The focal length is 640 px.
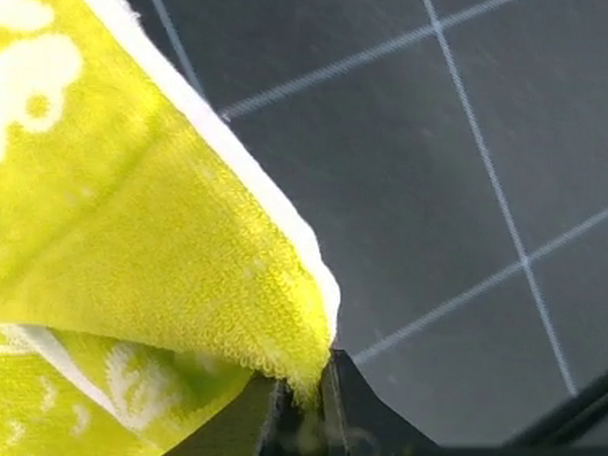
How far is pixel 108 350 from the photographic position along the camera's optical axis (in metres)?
0.182

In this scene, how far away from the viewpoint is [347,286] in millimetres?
253

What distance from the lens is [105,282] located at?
0.172m

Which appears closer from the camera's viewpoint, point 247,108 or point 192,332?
point 192,332

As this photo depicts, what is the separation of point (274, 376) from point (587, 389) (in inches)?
8.69

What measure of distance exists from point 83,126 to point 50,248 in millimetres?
37

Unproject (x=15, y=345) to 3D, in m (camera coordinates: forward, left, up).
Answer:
(0.200, 0.092, -0.037)

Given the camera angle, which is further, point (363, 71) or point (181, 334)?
point (363, 71)

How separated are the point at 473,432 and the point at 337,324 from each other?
0.268ft

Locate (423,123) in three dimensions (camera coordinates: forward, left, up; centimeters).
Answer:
(26.6, -5.0, 4.3)

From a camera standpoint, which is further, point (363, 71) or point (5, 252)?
point (363, 71)

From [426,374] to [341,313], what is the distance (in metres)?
0.048

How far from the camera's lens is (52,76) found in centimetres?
19.3

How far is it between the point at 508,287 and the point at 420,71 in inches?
3.98

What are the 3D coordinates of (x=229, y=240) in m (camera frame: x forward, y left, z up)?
(0.151, 0.017, -0.003)

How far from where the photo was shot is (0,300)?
19.1cm

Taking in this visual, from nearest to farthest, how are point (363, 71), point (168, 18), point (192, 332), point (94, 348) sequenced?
point (192, 332) < point (94, 348) < point (168, 18) < point (363, 71)

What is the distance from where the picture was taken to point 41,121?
0.629 feet

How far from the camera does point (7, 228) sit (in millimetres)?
191

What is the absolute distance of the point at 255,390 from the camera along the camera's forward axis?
0.115m

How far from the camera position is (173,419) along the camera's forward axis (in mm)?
174

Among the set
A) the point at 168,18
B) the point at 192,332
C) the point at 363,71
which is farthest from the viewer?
the point at 363,71

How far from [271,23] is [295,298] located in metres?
0.143
